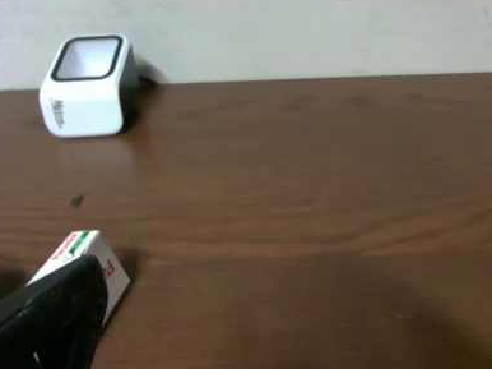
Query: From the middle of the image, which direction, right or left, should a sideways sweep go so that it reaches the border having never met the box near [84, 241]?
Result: Right
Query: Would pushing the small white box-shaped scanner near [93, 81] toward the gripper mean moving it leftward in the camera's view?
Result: No
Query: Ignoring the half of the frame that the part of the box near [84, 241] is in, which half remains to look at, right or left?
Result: Right
